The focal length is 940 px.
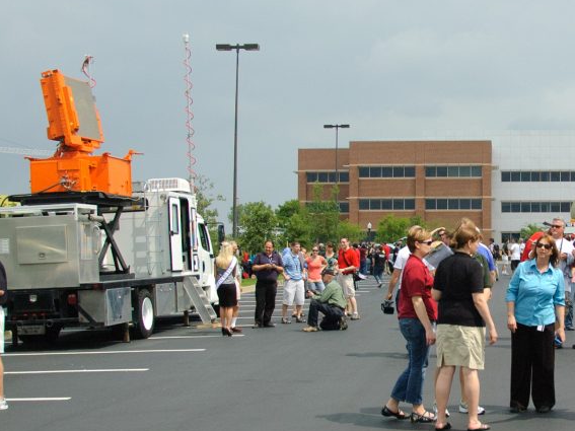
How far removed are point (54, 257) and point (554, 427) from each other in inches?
404

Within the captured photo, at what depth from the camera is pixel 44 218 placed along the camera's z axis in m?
16.1

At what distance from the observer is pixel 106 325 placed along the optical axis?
52.6ft

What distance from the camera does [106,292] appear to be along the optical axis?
16224 millimetres

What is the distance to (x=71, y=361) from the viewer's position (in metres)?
14.5

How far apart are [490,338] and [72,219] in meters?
9.67

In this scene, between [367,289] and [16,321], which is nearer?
[16,321]

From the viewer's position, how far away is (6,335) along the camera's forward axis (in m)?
20.4

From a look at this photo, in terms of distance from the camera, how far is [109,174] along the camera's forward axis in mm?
18535

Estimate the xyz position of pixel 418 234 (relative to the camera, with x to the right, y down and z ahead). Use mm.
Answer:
(1236, 183, 8775)

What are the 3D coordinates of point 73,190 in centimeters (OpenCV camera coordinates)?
(-396, -47, 1784)

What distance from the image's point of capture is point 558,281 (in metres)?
8.83

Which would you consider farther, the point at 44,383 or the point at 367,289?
the point at 367,289

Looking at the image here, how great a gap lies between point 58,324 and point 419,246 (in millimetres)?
9209

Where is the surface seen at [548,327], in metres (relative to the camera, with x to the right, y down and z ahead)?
(2.45, 1.05, 8.63)

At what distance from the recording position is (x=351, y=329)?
18491 millimetres

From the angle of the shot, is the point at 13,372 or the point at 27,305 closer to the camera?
the point at 13,372

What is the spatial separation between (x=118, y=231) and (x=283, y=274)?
145 inches

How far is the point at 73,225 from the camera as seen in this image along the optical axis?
15955 millimetres

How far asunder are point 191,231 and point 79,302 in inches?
185

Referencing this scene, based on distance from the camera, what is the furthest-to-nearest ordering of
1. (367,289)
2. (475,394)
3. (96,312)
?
(367,289) > (96,312) > (475,394)

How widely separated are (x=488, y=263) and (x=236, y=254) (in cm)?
793

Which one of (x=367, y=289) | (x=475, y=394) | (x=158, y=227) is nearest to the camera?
(x=475, y=394)
